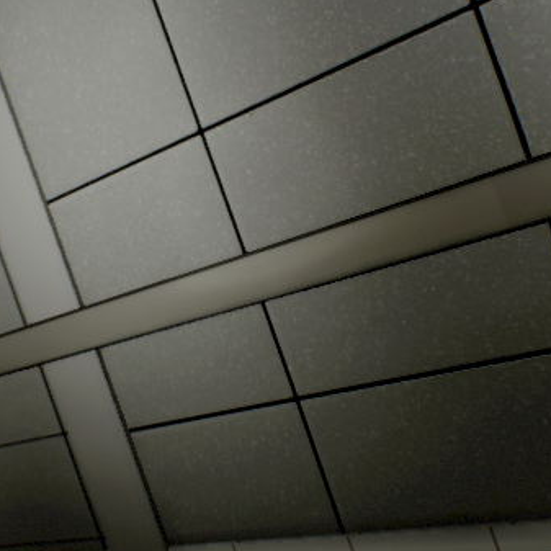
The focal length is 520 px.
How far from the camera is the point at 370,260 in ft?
5.46

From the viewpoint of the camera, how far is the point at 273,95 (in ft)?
5.53

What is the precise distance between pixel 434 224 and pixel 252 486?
1.19 metres

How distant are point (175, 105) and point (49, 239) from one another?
0.78 meters

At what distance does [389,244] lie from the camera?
163cm

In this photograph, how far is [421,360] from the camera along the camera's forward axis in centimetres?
174

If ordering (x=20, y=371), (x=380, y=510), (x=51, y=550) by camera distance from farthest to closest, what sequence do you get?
(x=51, y=550), (x=20, y=371), (x=380, y=510)

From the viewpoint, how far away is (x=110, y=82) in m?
1.86

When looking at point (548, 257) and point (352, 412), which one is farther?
point (352, 412)

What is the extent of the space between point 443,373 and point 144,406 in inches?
45.4

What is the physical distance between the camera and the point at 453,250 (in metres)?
1.63

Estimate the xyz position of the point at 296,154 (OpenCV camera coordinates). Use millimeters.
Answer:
(64, -405, 1708)

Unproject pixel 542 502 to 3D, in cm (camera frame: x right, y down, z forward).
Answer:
(79, 67, 173)

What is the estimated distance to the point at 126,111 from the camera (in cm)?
187

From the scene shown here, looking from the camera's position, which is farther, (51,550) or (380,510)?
(51,550)

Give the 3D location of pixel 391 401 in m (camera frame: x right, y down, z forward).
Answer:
(0.37, 0.40, 1.80)

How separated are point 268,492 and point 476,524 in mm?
701

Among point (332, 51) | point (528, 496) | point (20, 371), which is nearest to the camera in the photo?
point (332, 51)

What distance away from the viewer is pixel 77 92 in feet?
6.28

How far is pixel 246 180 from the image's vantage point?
1.78 m

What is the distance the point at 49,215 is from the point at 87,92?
527mm

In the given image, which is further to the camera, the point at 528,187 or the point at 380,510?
the point at 380,510

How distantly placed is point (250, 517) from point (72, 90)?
1.78m
